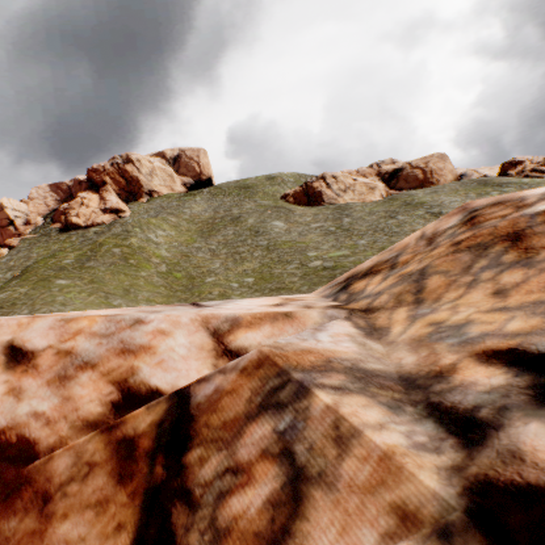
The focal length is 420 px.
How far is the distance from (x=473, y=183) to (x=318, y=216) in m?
18.8

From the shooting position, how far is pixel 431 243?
5732 mm

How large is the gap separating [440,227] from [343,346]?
10.5ft

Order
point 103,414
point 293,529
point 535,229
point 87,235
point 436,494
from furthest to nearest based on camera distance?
point 87,235 → point 535,229 → point 103,414 → point 293,529 → point 436,494

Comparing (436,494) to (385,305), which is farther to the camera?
(385,305)

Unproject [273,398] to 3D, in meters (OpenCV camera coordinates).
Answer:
(0.00, 0.94, 3.12)

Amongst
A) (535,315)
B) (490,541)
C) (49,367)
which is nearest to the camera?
(490,541)

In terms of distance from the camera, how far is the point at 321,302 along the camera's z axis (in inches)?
222

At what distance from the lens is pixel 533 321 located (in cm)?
345

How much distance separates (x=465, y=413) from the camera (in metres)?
2.86

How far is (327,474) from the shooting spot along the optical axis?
262 cm

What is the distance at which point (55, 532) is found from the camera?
3002mm

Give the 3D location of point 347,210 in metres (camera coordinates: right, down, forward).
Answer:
(9.26, -7.81, 55.18)

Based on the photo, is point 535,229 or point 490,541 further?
point 535,229

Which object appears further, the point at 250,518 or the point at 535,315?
the point at 535,315

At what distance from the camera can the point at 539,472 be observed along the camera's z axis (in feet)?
7.60

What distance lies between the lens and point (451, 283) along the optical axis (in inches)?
177

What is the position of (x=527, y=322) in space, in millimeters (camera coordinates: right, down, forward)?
(1947, 393, 3465)

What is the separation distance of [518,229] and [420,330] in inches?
69.6

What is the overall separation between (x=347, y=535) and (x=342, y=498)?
189 mm

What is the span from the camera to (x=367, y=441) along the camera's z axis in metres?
2.66

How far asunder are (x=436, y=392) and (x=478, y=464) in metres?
0.72

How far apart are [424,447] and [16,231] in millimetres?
87063
